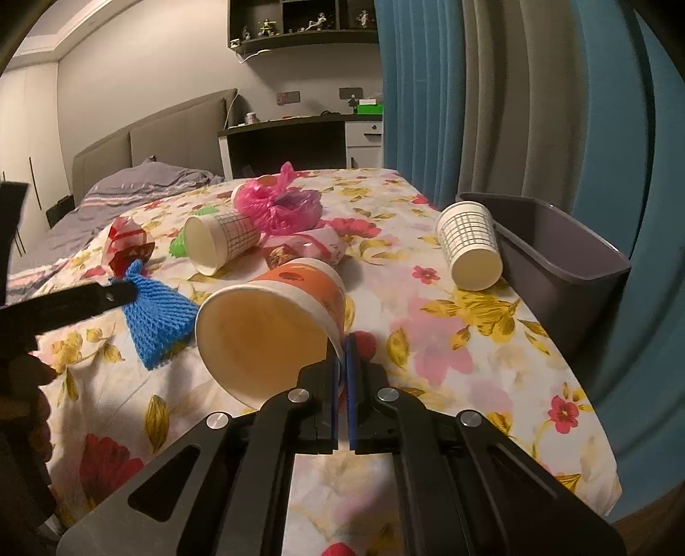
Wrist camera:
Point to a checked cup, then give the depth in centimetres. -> (x=471, y=244), 21.0 centimeters
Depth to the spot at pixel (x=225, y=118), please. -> 141.3 centimeters.
